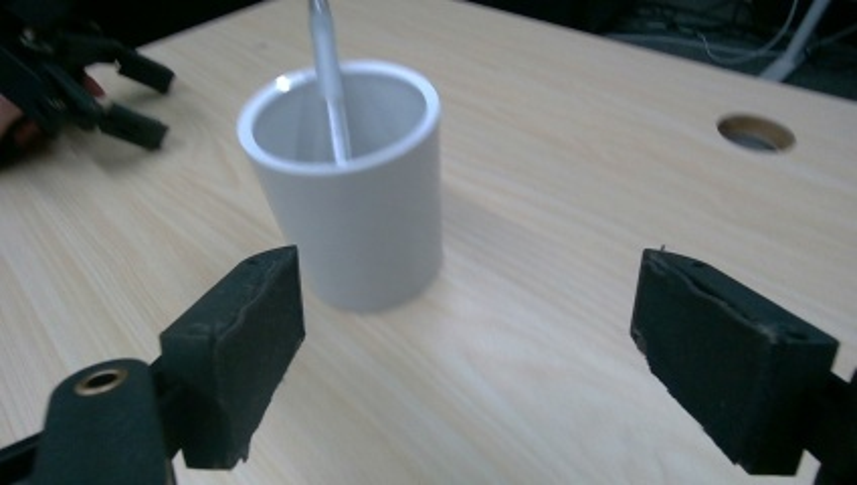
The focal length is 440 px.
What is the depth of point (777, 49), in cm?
163.4
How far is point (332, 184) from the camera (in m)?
0.17
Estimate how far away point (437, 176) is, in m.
0.20
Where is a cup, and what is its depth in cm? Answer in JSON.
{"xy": [348, 190], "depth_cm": 17.1}
